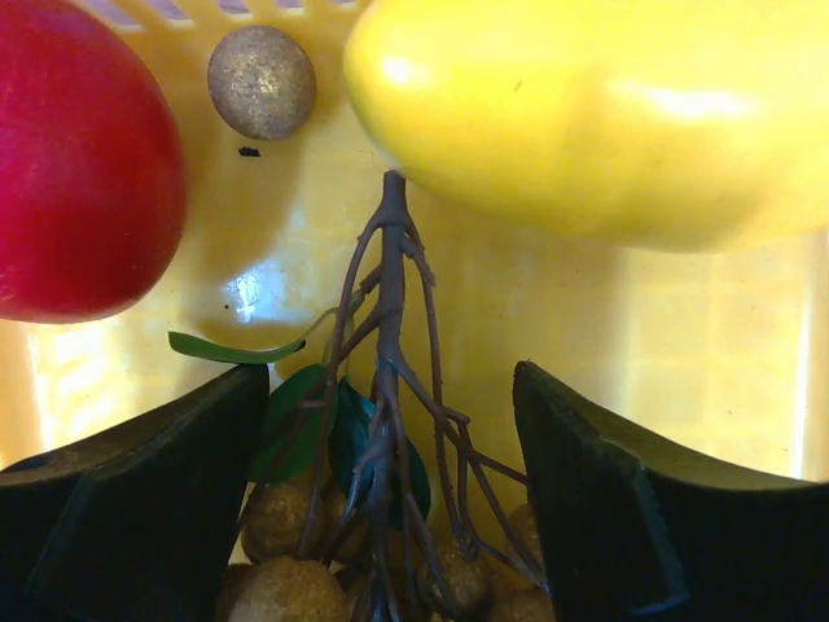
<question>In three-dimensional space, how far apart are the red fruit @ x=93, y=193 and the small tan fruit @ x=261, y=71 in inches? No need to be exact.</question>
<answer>2</answer>
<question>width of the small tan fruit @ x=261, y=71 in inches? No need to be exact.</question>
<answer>1</answer>
